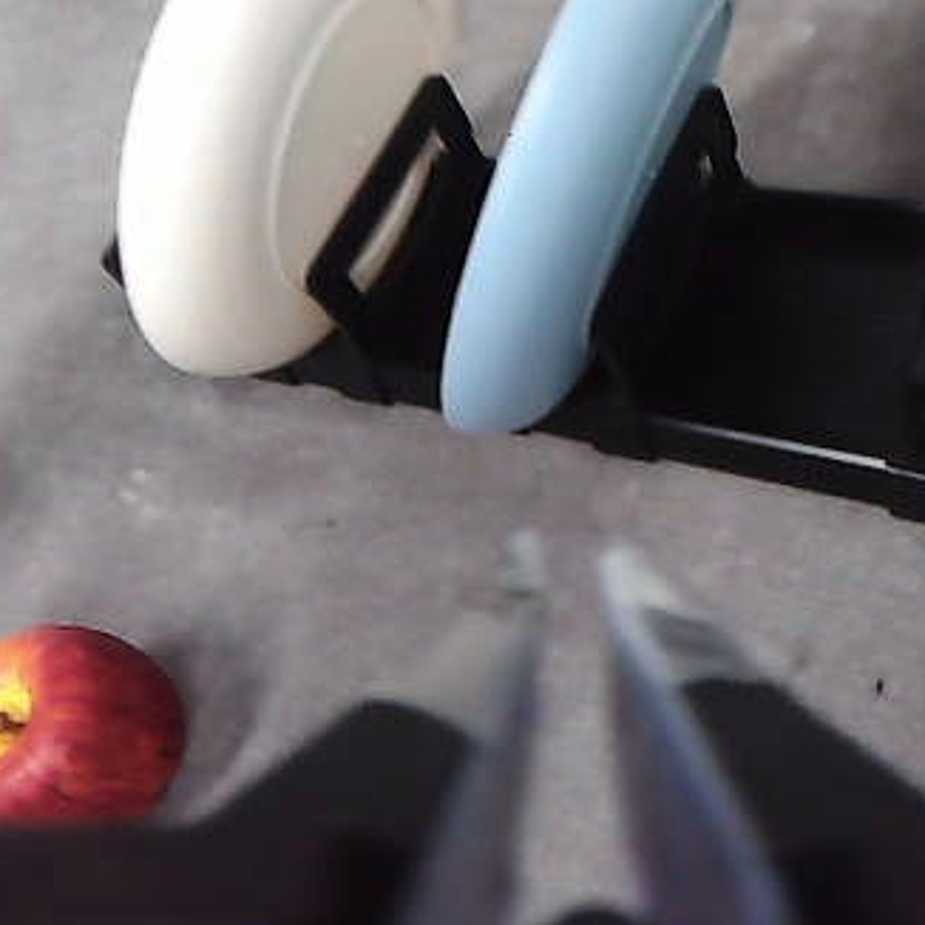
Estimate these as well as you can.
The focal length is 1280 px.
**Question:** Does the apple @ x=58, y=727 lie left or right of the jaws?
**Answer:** Left.

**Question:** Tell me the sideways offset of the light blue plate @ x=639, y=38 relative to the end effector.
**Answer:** Right: 0.6 inches.

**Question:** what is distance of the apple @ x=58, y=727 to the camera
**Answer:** 15.8 inches.

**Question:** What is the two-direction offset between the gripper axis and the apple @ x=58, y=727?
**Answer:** Left: 6.3 inches / down: 7.4 inches.

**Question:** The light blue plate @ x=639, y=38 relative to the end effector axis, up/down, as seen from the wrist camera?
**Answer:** Up: 1.0 inches.

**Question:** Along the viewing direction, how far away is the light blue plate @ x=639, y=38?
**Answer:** 12.5 inches.

